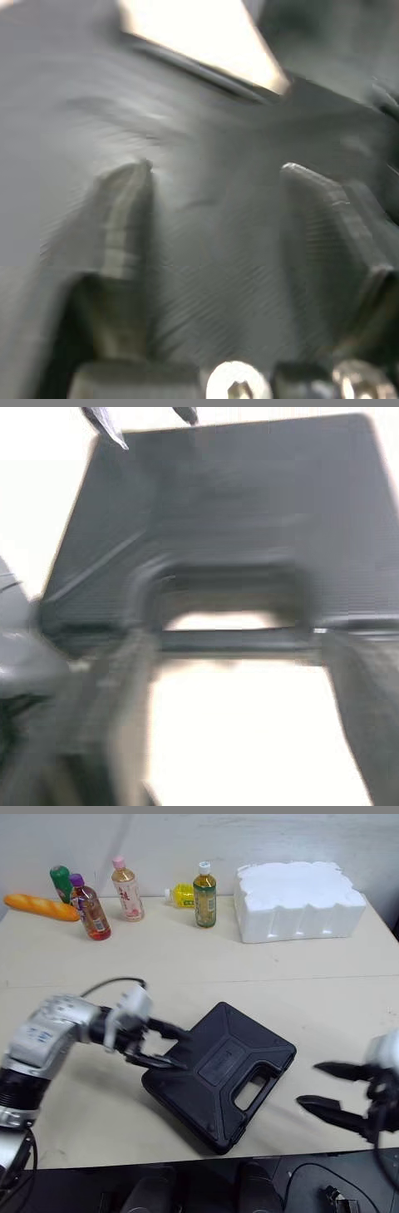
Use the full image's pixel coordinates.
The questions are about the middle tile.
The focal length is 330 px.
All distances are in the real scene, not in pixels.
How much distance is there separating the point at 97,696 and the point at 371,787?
60mm

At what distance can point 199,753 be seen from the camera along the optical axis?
0.20 meters

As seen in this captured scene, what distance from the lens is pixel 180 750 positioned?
202mm

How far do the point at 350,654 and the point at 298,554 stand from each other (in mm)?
117

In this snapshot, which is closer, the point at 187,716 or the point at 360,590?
the point at 360,590

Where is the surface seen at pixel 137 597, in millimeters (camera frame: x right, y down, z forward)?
(-36, -5, 195)

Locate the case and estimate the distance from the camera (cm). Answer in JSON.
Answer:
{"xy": [240, 507], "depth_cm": 20.9}

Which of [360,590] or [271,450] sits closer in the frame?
[360,590]

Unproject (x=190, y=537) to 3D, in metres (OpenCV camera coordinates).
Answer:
(-0.005, -0.043, 0.204)

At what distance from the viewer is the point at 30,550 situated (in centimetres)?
30.6

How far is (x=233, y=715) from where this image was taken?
20.7cm

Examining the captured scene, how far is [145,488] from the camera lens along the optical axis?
0.764 feet

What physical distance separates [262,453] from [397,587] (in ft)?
0.43

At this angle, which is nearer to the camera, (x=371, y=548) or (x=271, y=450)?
(x=371, y=548)

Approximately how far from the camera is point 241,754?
196 mm

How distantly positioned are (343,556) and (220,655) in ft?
0.30

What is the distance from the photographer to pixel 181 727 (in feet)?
0.68

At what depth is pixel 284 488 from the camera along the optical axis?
211 millimetres
